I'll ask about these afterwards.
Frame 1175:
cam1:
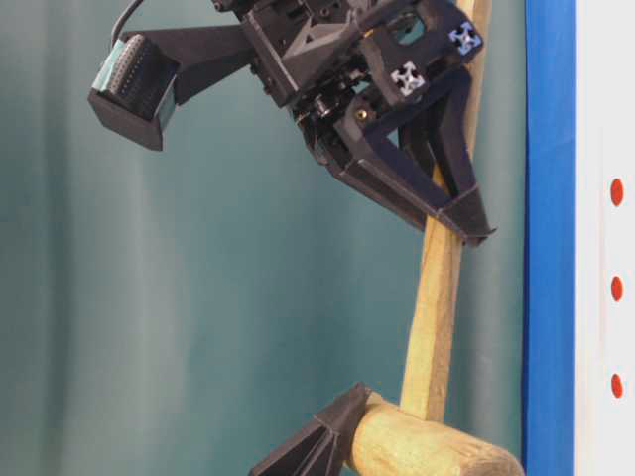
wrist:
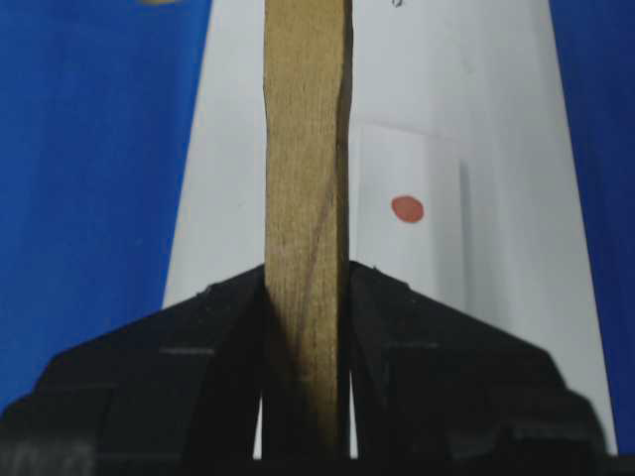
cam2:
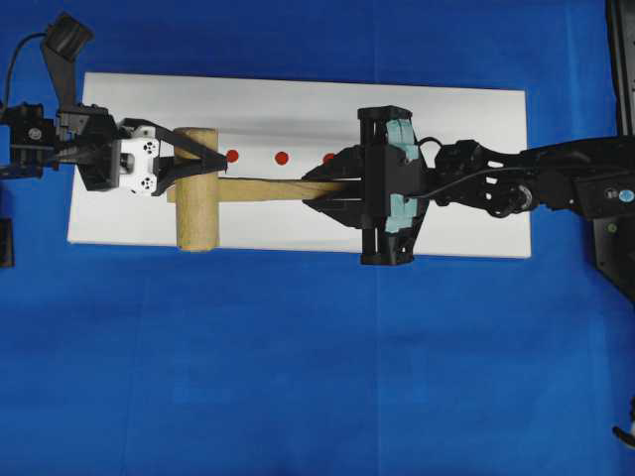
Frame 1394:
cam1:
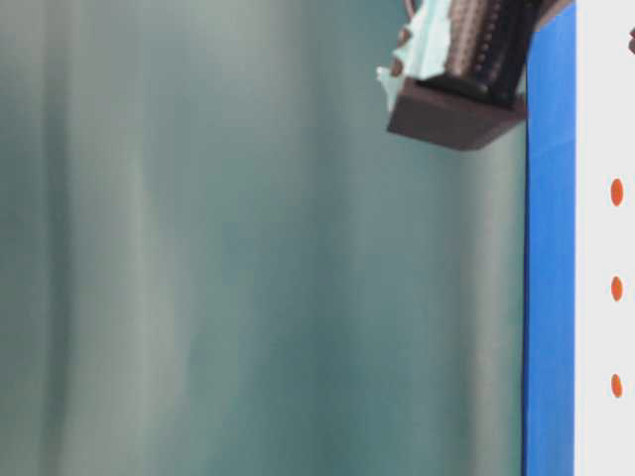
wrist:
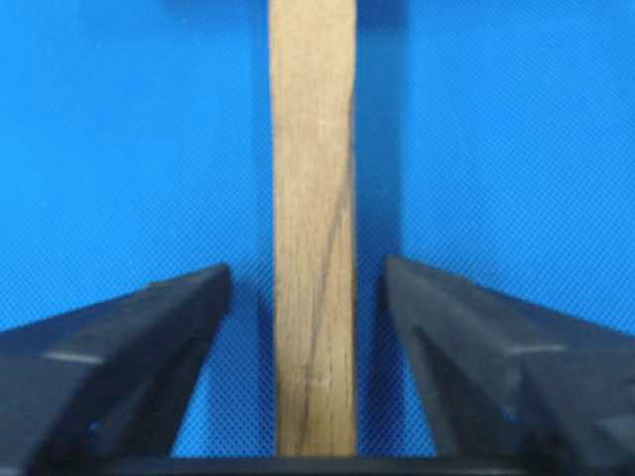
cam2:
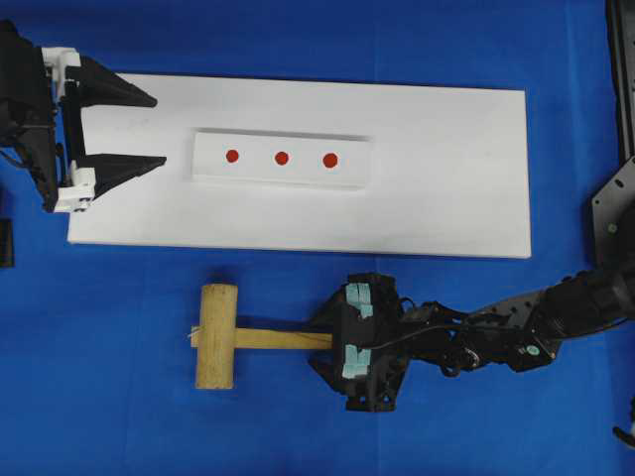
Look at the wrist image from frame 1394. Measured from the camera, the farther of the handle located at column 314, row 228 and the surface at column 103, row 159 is the surface at column 103, row 159.
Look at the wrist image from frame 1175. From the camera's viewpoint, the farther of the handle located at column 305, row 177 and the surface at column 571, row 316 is the surface at column 571, row 316.
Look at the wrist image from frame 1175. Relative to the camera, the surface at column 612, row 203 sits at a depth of 15 inches.
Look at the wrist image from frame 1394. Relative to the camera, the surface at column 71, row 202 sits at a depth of 6 inches.
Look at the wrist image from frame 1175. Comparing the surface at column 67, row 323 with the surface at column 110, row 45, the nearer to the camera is the surface at column 67, row 323.
